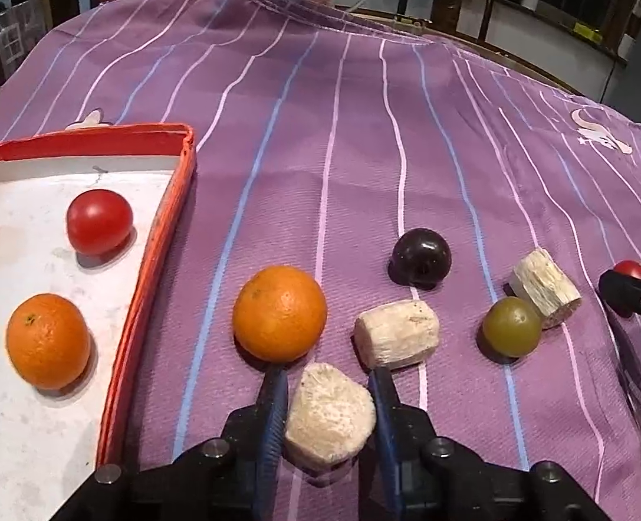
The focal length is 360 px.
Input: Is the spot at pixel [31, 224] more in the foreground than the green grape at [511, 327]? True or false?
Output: false
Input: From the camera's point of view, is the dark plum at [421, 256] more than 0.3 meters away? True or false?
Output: false
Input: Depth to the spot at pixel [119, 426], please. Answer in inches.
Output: Roughly 3.6 inches from the viewpoint.
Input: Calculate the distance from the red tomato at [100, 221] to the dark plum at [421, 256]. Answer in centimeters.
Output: About 14.4 centimeters, straight-line.
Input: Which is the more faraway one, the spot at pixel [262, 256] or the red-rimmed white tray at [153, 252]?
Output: The spot at pixel [262, 256] lies farther out.
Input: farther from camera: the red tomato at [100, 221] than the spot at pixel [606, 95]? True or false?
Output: false
